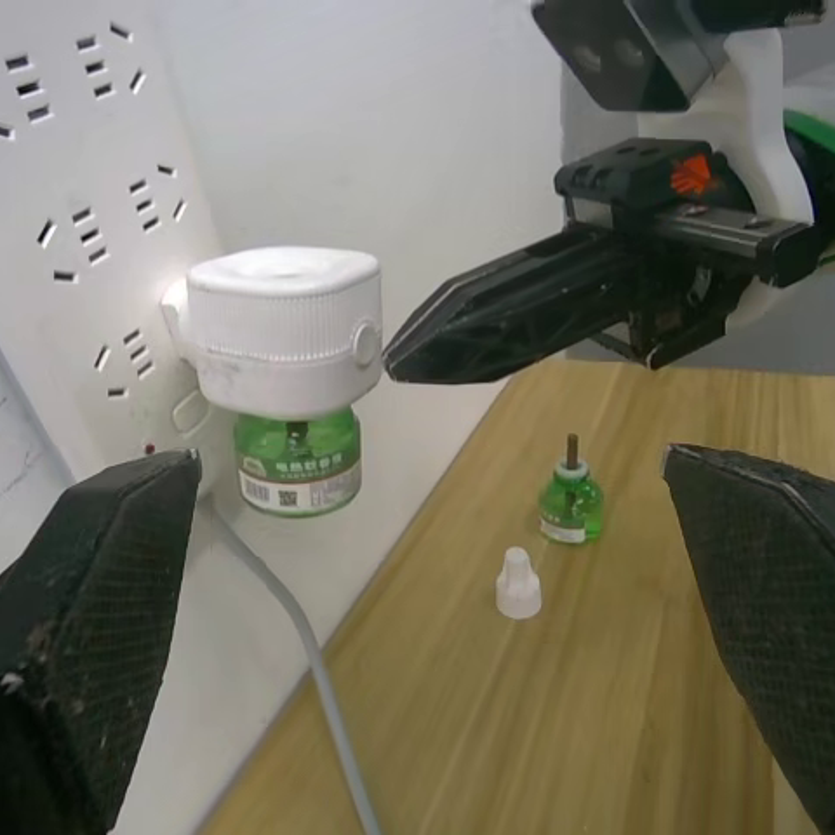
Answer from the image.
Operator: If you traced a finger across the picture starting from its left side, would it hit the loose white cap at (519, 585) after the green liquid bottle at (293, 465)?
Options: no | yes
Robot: yes
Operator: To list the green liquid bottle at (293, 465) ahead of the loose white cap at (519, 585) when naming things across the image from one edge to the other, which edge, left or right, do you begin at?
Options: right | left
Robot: left
